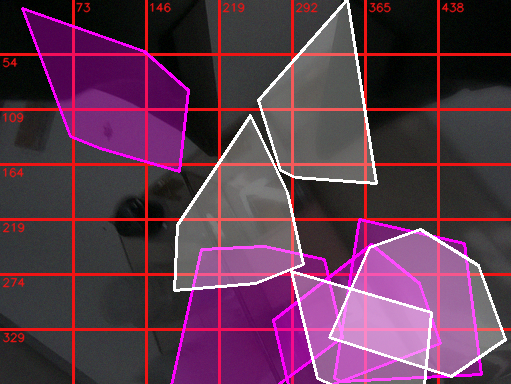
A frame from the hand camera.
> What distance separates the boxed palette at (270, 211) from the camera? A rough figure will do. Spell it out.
ten inches
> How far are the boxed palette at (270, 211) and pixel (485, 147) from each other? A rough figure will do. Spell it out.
six inches
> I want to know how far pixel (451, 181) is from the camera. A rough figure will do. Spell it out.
nine inches
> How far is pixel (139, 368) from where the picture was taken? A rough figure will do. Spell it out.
twelve inches
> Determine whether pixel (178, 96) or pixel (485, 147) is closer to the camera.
pixel (178, 96)
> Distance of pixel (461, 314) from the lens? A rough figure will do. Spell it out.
eight inches
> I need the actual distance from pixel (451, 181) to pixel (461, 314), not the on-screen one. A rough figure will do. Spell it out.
four inches
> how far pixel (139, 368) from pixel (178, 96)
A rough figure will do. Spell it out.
twelve inches
